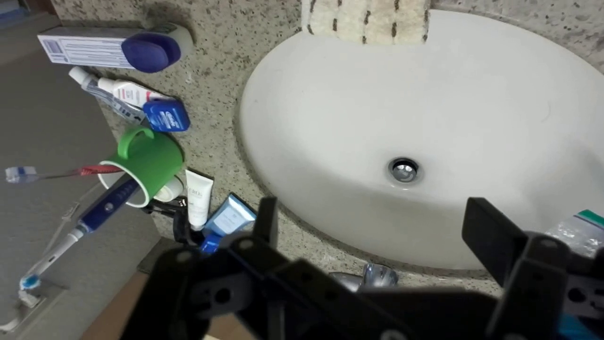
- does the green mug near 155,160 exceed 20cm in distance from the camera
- yep
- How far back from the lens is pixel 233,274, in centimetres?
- 11.2cm
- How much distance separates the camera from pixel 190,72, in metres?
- 0.416m
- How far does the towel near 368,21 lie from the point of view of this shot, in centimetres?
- 27.2cm
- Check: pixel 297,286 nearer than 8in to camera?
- yep
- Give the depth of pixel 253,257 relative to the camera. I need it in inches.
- 4.3in
